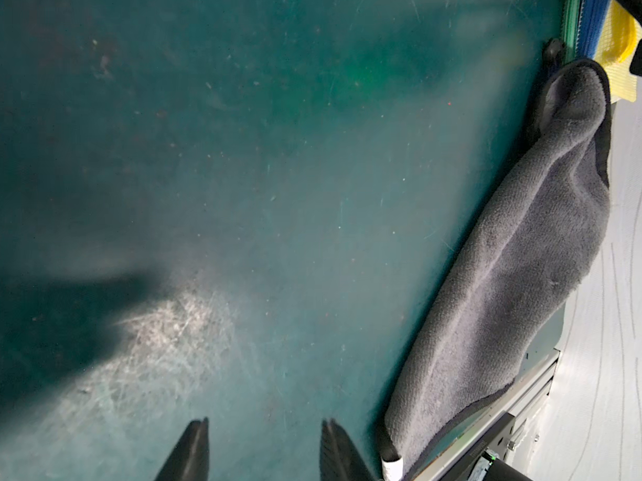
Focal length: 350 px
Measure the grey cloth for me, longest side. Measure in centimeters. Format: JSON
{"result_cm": 29.1}

